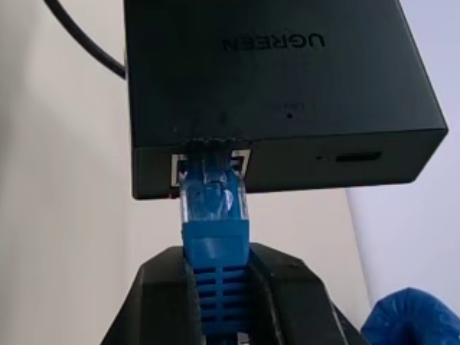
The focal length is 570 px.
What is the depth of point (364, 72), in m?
0.108
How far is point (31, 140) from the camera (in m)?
0.268
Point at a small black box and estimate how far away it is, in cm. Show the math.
Position in the image: (289, 64)
Opposite edges: (129, 85), (425, 71)
Apparent size = √((425 − 129)² + (85 − 71)²) = 296 px
True size ≈ 5.7 cm
Distance from the camera = focal length × true size ÷ apparent size = 570 × 5.7 ÷ 296 = 11.0 cm
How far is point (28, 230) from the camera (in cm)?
24.5
